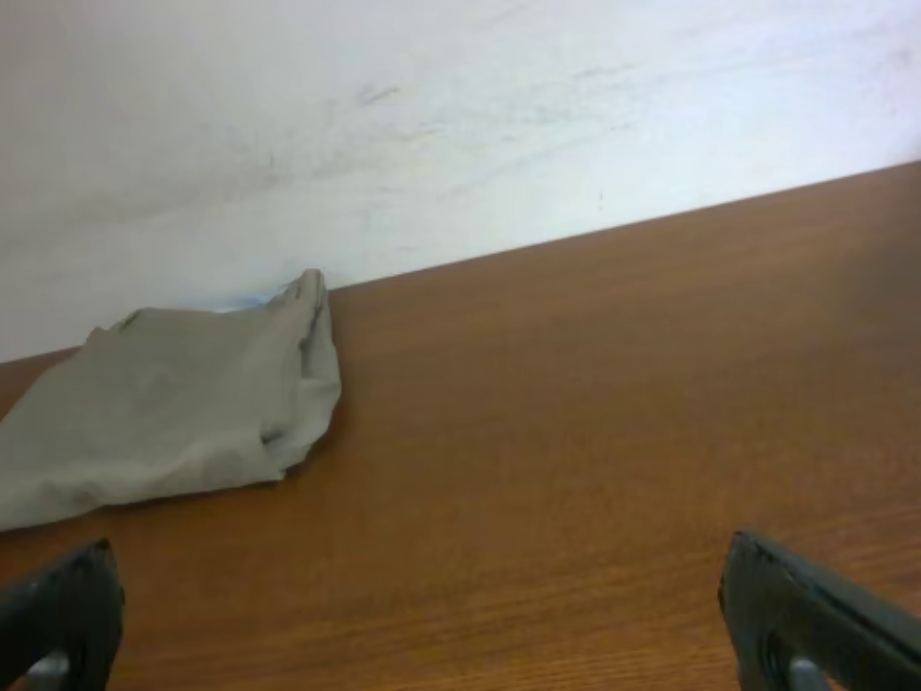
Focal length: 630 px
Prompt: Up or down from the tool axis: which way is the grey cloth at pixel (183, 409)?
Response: down

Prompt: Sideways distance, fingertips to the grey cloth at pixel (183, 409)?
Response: left by 18.0 centimetres

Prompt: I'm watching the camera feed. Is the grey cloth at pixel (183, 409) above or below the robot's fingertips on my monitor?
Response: above

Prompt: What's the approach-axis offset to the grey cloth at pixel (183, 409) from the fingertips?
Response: about 32.1 centimetres

